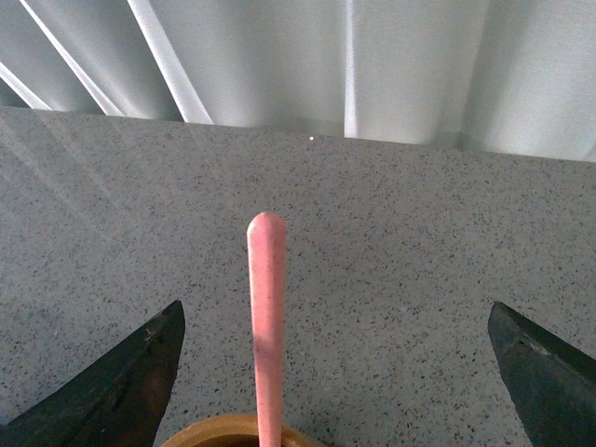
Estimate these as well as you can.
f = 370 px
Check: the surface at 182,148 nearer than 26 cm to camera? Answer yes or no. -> No.
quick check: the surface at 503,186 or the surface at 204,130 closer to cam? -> The surface at 503,186.
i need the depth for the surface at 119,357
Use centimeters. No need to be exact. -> Around 7 cm.
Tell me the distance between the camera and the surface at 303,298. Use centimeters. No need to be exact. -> Around 30 cm.
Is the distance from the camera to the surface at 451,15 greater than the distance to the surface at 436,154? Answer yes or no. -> No.
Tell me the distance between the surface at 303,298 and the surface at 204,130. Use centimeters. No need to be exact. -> Around 26 cm.
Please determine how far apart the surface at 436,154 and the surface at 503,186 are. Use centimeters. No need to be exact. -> Around 7 cm.
